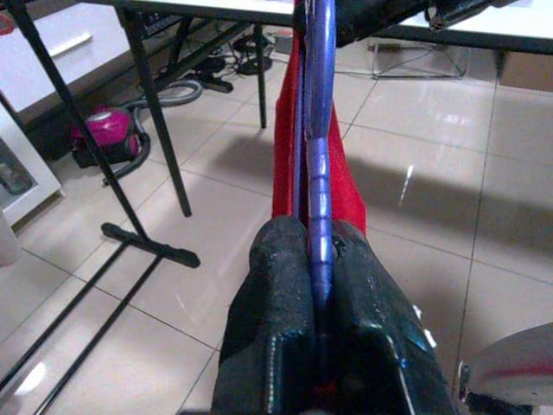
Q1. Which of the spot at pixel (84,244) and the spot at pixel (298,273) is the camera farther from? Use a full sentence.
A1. Of the spot at pixel (84,244) and the spot at pixel (298,273), the more remote from the camera is the spot at pixel (84,244).

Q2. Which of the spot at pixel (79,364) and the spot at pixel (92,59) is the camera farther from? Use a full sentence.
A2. Of the spot at pixel (79,364) and the spot at pixel (92,59), the more remote from the camera is the spot at pixel (92,59).

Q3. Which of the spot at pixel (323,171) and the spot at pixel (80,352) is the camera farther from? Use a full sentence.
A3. Of the spot at pixel (323,171) and the spot at pixel (80,352), the more remote from the camera is the spot at pixel (80,352).

